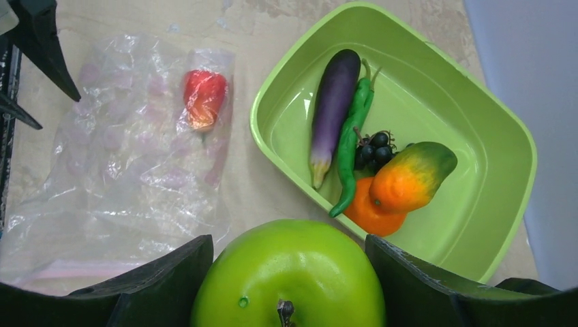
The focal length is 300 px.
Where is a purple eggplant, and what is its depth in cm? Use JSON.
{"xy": [336, 90], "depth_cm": 40.0}
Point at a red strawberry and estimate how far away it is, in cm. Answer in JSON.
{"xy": [205, 83], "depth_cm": 34.9}
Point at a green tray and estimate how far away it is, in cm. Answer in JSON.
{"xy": [434, 105], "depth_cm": 46.7}
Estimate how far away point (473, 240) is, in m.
0.398
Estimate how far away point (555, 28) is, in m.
0.431
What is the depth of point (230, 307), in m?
0.093
